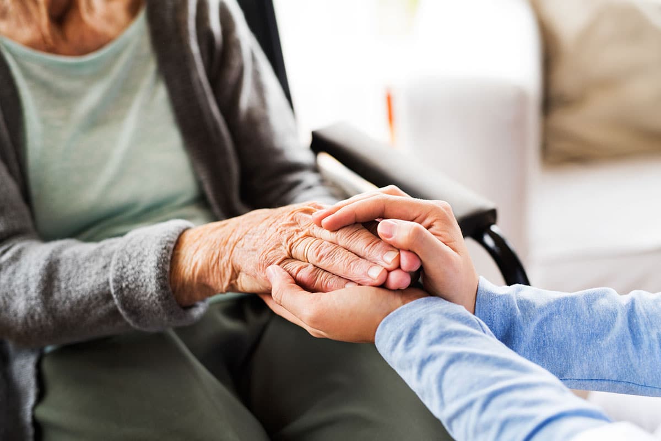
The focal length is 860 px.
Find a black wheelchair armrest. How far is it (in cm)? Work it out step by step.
Position in the image: (403, 175)
Edge pixels: (314, 131), (494, 221)
Apparent size = sqrt((494 - 314)^2 + (221 - 131)^2) = 201 px
True size: about 19.0 cm
Depth = focal length * true size / apparent size = 860 * 19.0 / 201 = 81.3 cm
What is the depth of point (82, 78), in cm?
87.1
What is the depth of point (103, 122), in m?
0.879
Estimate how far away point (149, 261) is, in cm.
74.2
